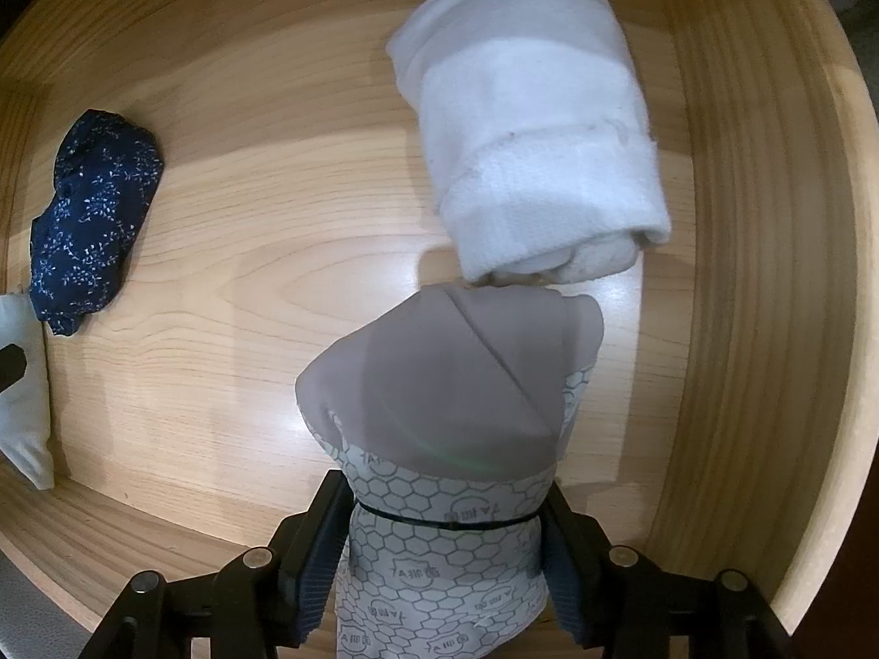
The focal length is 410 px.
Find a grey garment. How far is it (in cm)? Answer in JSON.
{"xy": [450, 385], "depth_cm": 8.7}
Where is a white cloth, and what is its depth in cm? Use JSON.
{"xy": [515, 74], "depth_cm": 7.6}
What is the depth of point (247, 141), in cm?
14.2
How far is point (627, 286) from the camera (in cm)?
13.8
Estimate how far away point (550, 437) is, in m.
0.088
